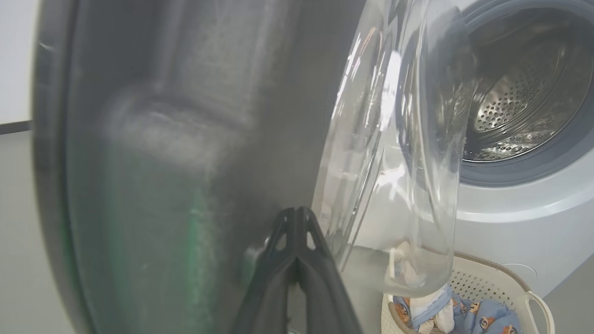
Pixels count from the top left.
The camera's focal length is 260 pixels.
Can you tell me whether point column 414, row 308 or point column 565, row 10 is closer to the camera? Point column 565, row 10
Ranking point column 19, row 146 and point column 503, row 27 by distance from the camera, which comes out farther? Point column 19, row 146
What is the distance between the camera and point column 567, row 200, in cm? 47.6 centimetres
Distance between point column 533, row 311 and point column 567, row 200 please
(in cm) 22.5 centimetres
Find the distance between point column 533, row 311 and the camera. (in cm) 46.8 centimetres
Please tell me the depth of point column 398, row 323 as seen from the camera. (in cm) 43.8 centimetres
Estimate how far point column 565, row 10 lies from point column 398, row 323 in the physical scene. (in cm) 53.9 centimetres
